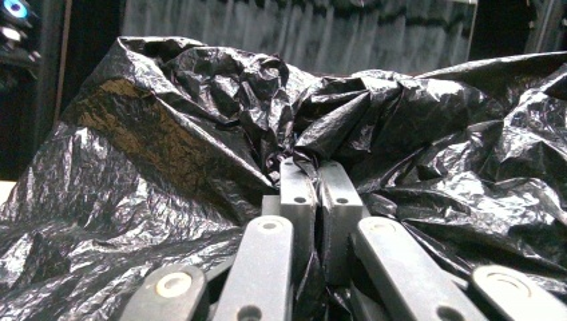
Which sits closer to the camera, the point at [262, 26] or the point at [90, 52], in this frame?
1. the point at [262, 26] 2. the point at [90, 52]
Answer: 2.
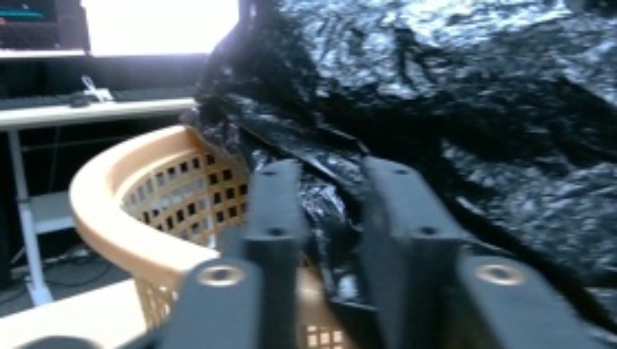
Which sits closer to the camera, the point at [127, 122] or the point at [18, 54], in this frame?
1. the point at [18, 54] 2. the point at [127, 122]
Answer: 1.
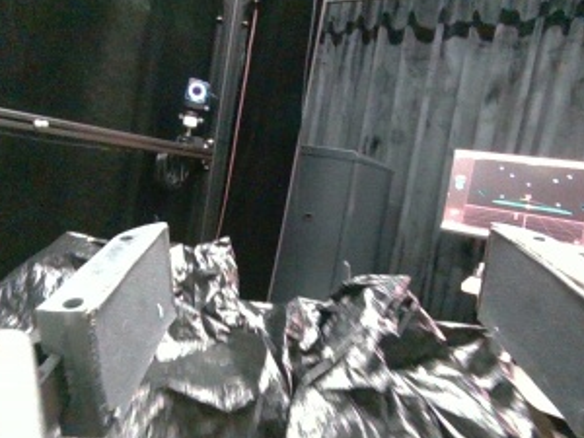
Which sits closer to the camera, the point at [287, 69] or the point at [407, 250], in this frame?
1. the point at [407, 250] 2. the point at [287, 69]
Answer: 2.
